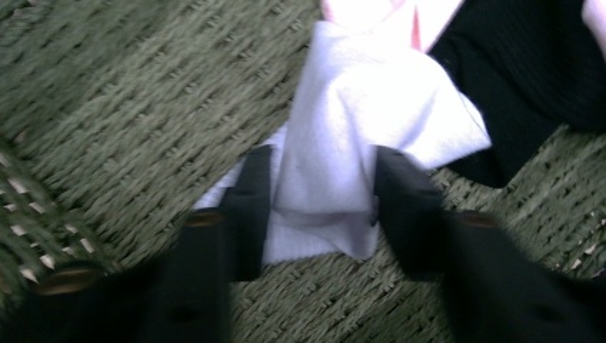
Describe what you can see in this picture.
A crumpled white piece of fabric lies on a greenish-grey woven surface between dark, blurry gripper fingers, with black and pink fabric near the top right.
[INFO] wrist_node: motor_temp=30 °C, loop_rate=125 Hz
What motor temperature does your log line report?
The log line reports a motor temperature of 30 °C.
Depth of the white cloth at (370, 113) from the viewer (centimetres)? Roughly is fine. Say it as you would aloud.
nine centimetres
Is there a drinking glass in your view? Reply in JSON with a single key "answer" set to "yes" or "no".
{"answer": "no"}
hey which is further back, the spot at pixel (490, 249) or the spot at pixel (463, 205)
the spot at pixel (463, 205)
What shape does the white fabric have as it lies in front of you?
It has an irregular, crumpled shape with folds and pointed corners.
